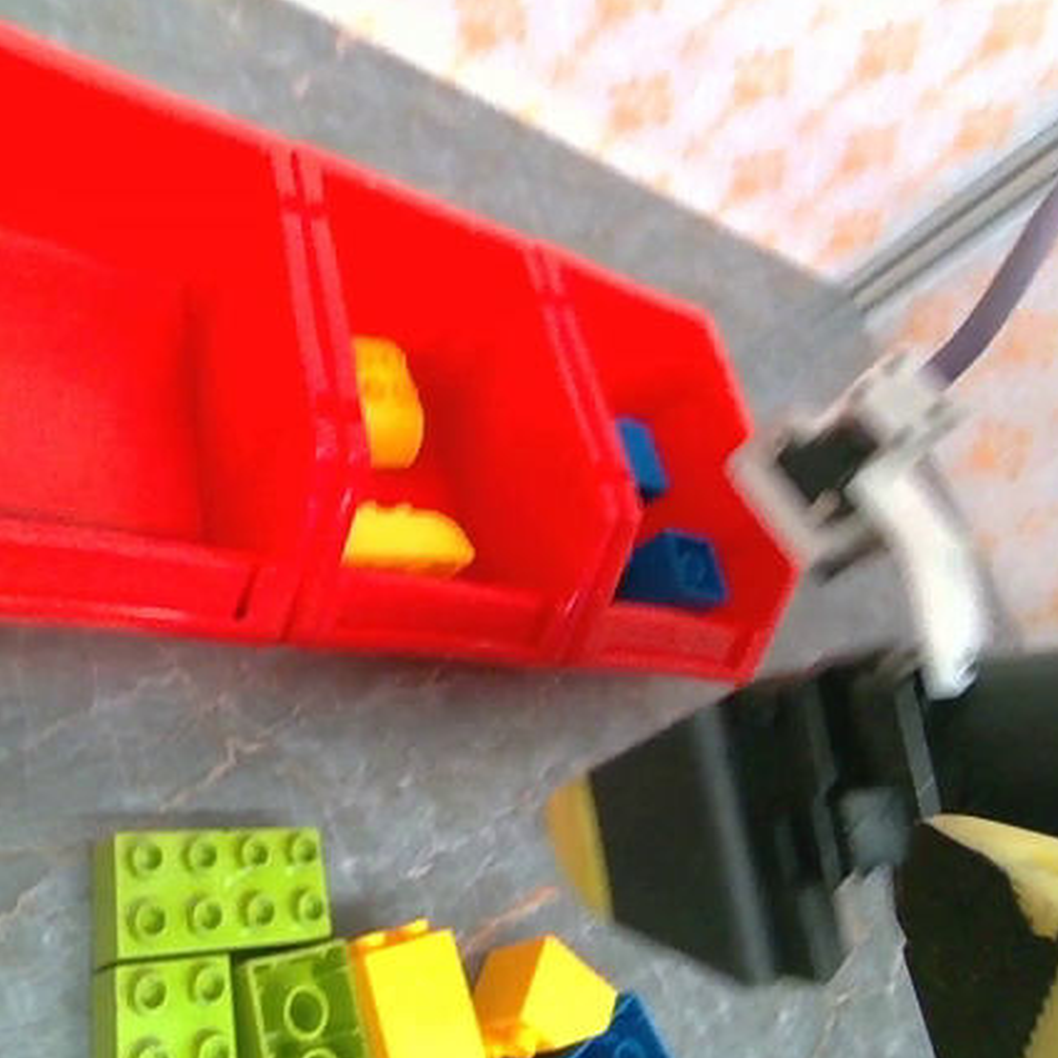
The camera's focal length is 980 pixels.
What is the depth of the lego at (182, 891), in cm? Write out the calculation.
Physical span ≈ 6.6 cm
Endpoints: (95, 902), (325, 875)
Apparent span = sqrt((325 - 95)^2 + (902 - 875)^2) = 232 px
Depth = focal length * physical span / apparent span = 980 * 6.6 / 232 = 27.9 cm
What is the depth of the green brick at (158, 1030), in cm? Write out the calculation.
Physical span ≈ 3.5 cm
Endpoints: (93, 1030), (232, 1030)
Apparent span = 232 - 93 = 139 px
Depth = focal length * physical span / apparent span = 980 * 3.5 / 139 = 24.7 cm
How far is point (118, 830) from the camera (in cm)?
28.1
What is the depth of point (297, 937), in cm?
27.5
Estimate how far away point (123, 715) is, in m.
0.30
